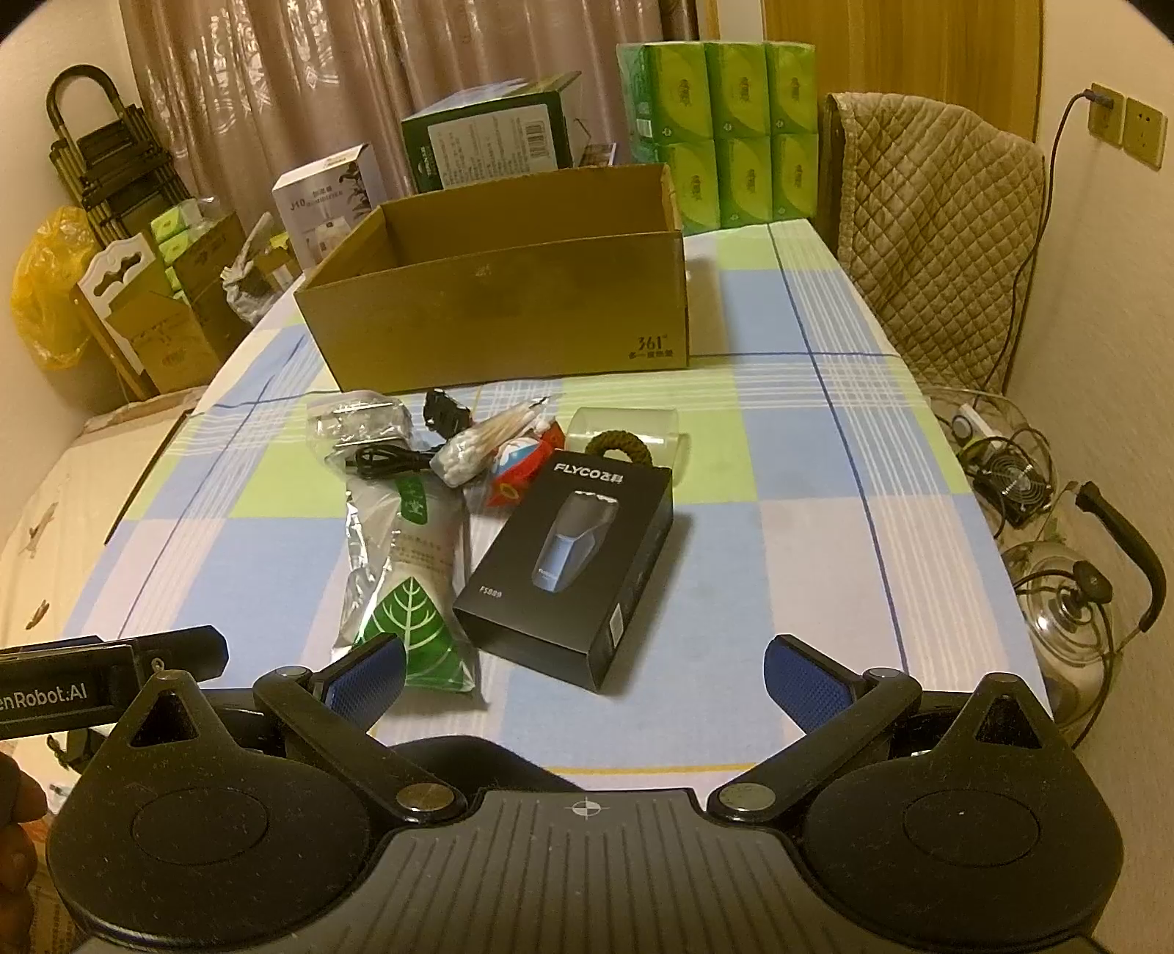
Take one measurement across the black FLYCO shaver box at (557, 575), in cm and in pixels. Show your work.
Physical size ≈ 13.0 cm
Edge pixels: (520, 663), (608, 457)
Size in pixels = √((608 - 520)² + (663 - 457)²) = 224 px
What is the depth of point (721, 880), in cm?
4.4
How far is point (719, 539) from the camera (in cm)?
33.6
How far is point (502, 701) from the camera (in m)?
0.28
